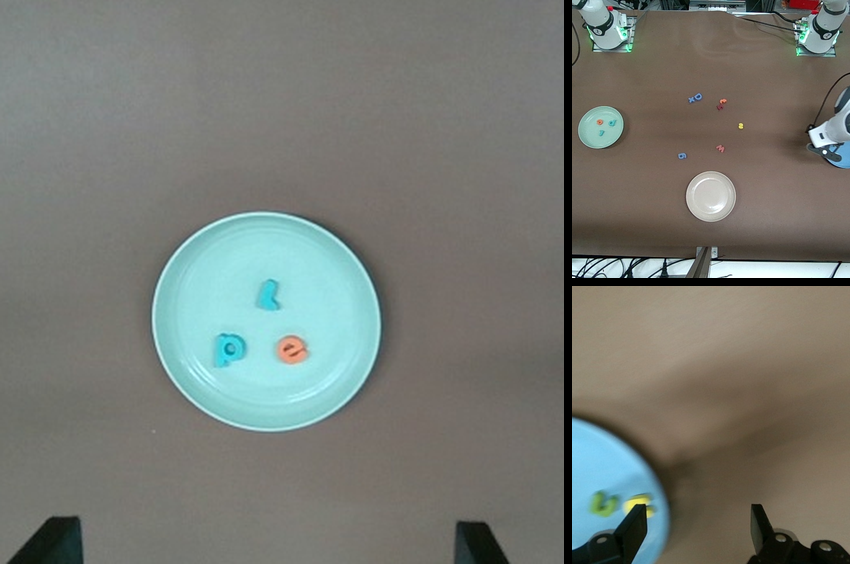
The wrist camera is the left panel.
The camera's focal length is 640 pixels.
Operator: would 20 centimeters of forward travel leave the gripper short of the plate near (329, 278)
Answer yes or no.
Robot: yes
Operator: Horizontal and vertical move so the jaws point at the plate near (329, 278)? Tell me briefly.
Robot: Adjust 2.6 centimeters right and 3.7 centimeters up.
